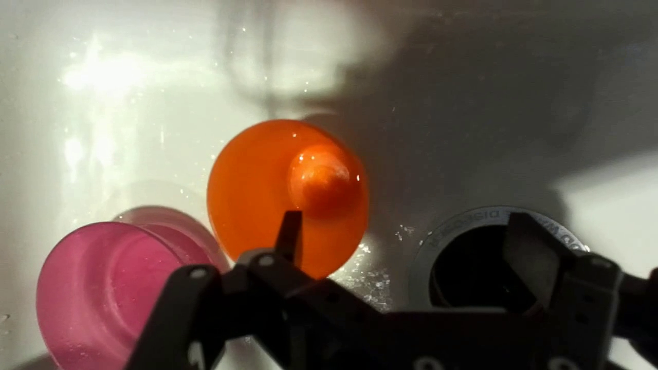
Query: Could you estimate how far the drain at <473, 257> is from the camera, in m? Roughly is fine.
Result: 0.25 m
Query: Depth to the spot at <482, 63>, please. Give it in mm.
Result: 227 mm
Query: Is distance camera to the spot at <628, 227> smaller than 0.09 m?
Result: no
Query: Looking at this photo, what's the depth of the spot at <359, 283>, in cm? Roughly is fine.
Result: 26 cm
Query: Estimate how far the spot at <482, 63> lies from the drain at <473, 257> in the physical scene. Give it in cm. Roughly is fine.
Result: 12 cm
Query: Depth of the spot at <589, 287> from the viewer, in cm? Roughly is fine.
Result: 10 cm
